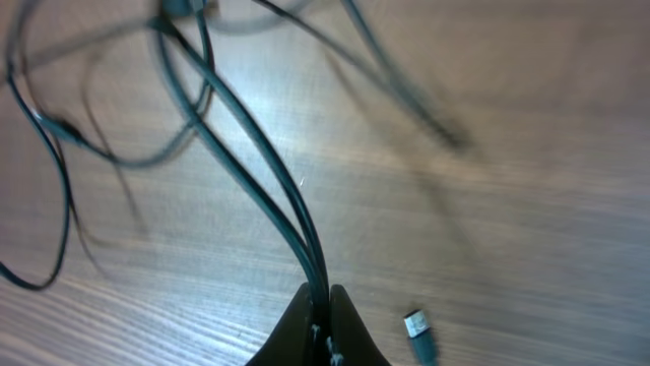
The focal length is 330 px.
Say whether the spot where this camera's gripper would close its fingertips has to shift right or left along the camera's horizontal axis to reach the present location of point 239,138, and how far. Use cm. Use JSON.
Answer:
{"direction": "left", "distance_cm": 5.9}

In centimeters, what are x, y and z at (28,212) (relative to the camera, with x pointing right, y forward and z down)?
(-24.6, 27.1, 2.4)

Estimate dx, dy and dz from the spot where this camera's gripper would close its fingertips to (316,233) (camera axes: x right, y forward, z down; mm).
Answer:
(-5, 123, -1)

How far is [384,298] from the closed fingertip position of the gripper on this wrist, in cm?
12.7

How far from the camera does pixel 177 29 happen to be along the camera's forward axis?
236 millimetres

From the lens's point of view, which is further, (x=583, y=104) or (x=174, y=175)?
(x=174, y=175)

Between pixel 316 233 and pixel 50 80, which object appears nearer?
pixel 316 233

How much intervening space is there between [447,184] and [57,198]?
29.8 cm

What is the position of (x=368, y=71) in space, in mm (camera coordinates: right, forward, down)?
(27, 208, -71)

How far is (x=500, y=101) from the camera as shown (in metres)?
0.192

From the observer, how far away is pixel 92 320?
0.260 meters

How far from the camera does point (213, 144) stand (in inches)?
9.14

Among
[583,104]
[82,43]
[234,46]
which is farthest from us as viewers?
[82,43]

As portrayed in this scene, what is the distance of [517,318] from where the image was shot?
194mm

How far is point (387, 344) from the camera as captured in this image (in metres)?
0.210

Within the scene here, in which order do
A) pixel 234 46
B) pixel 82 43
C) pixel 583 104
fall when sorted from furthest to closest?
pixel 82 43
pixel 234 46
pixel 583 104

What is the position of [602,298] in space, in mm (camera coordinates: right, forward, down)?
(156, 184, 65)

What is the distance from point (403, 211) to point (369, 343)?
15.0 centimetres

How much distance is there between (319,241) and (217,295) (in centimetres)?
8.6

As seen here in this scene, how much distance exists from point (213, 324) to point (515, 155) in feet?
0.755

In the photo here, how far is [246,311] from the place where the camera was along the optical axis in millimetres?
231

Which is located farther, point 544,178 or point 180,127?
point 180,127

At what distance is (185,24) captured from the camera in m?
0.234

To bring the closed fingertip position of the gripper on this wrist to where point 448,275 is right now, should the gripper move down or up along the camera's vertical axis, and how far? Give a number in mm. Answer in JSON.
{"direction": "down", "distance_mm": 22}

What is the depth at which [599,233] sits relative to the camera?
183 millimetres

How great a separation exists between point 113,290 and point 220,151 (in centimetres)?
14.2

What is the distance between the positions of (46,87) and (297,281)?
0.254m
